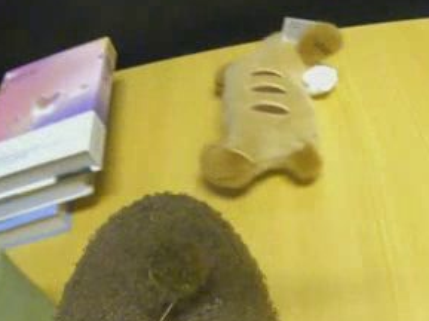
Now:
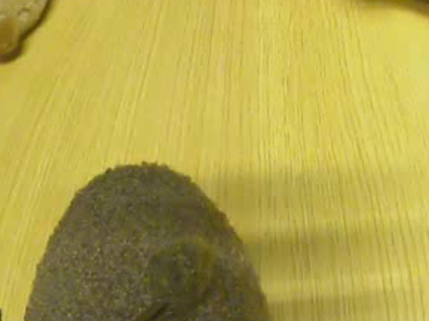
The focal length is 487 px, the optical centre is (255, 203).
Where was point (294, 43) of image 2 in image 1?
out of view
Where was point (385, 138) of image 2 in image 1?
out of view
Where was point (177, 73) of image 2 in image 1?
out of view
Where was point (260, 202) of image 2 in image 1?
out of view
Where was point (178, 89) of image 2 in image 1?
out of view
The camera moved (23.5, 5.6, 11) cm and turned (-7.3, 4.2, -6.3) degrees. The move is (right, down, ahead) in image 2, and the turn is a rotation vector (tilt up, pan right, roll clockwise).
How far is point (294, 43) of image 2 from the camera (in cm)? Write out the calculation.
Match in image 1: out of view, so can't triangulate
Depth by eye ~ 32.9 cm
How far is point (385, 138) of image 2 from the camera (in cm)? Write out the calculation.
Match in image 1: out of view, so can't triangulate
Depth by eye ~ 27.0 cm
